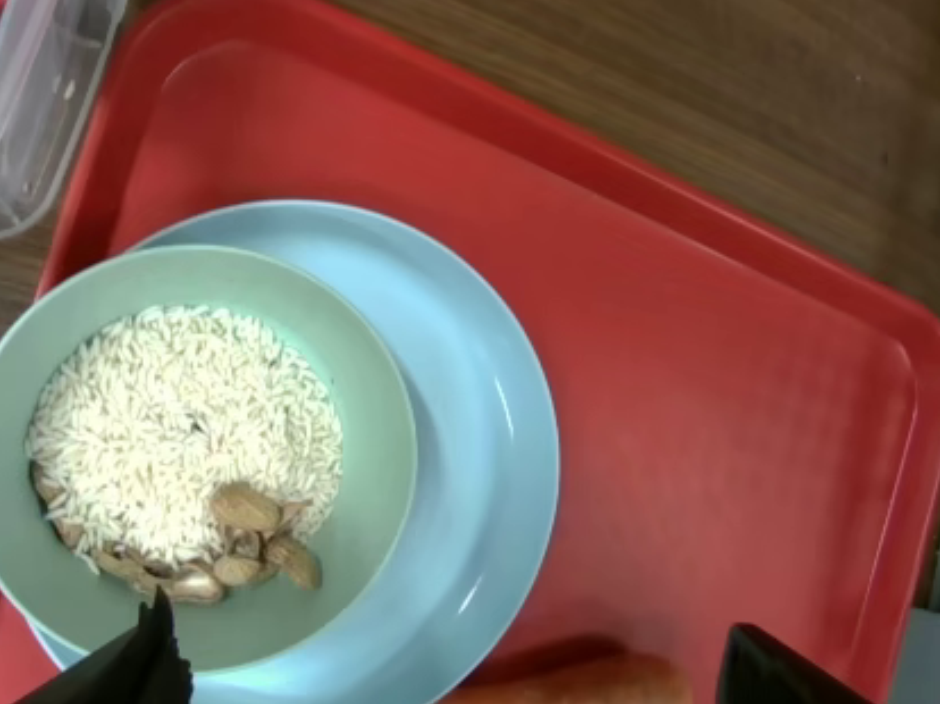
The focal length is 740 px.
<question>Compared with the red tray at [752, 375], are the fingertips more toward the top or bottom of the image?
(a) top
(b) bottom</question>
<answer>(b)</answer>
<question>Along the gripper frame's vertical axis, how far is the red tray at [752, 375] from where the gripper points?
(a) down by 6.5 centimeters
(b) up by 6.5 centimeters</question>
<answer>(a)</answer>
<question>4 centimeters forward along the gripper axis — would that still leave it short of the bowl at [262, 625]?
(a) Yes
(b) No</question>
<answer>(a)</answer>
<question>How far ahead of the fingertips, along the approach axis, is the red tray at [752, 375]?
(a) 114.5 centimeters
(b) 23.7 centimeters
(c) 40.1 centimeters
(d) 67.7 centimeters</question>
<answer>(b)</answer>
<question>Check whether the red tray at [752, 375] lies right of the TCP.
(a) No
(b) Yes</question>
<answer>(b)</answer>
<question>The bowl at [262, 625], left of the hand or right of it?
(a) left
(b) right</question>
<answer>(a)</answer>
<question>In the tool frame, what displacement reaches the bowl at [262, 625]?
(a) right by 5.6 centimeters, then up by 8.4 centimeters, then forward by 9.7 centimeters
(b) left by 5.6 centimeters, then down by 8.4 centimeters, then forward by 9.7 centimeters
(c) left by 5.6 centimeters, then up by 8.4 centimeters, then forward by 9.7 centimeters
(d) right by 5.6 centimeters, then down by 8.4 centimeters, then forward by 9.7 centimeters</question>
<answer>(b)</answer>
